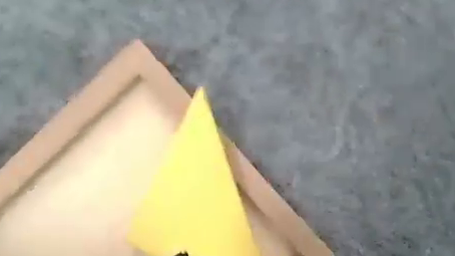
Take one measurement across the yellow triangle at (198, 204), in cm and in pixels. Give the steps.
True size ≈ 4.9 cm
Edge pixels: (131, 227), (238, 191)
Size in the image = sqrt((238 - 131)^2 + (227 - 191)^2) = 113 px
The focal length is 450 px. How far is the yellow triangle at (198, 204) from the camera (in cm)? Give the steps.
Distance = focal length * true size / size in the image = 450 * 4.9 / 113 = 19.5 cm
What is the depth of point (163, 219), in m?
0.194
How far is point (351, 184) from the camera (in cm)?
21.0
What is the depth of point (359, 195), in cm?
21.0
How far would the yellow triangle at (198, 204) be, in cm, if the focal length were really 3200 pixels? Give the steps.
Distance = focal length * true size / size in the image = 3200 * 4.9 / 113 = 138.8 cm
